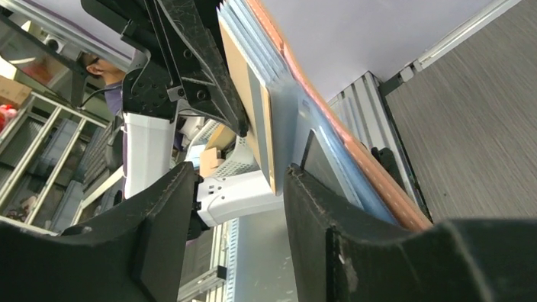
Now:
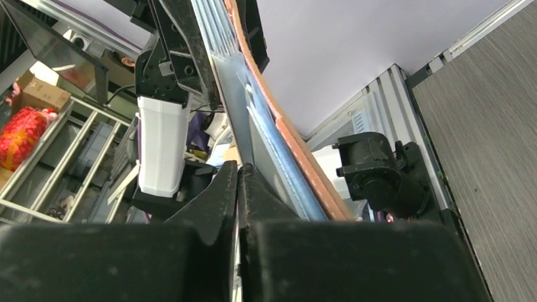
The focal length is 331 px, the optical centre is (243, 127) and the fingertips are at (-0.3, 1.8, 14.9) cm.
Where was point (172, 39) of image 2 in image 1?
[183, 65]
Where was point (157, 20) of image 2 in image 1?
[168, 47]
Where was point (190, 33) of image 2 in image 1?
[212, 64]
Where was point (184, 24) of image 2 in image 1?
[206, 54]
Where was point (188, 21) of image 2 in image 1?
[209, 52]
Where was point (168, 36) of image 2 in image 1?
[180, 63]
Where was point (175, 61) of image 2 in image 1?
[186, 87]
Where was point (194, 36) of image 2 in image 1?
[217, 67]
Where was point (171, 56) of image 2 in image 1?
[183, 82]
